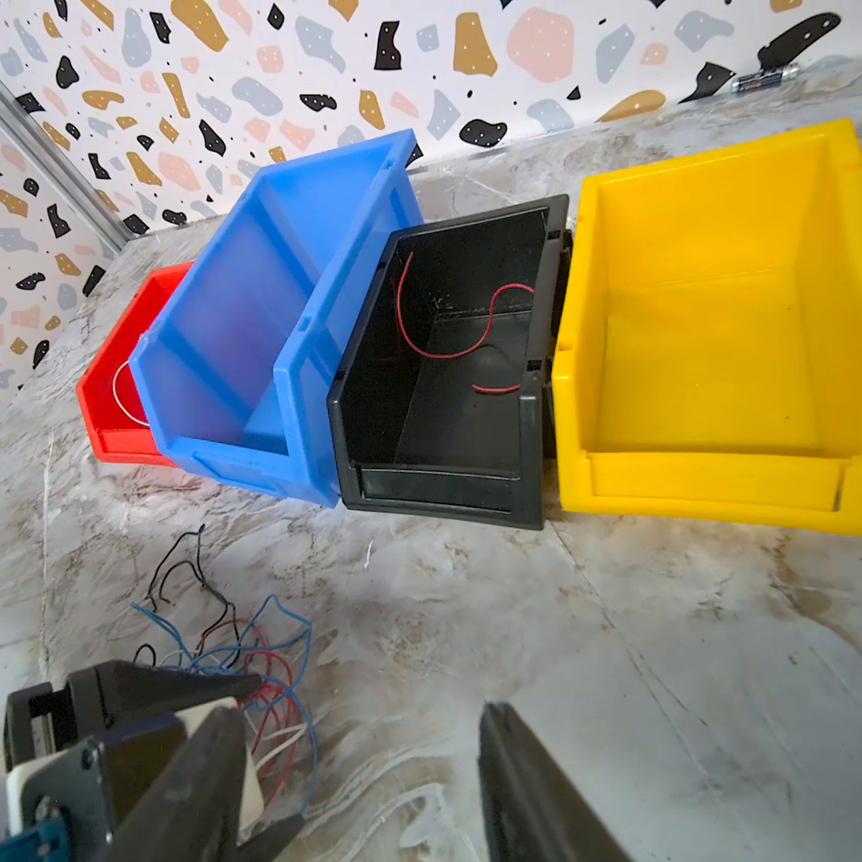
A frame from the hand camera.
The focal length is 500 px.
Q1. What's your best estimate of how long the black bin located at (435,445) is, in centimetres?
A1. ~18.4 centimeters

Q2. Can you estimate how far the black bin located at (435,445) is from the yellow bin located at (739,349), in centimetres?
A2. ~18.0 centimeters

Q3. What's the z-distance of the black bin located at (435,445) from the camera, in centimetres?
A3. ~34.0 centimeters

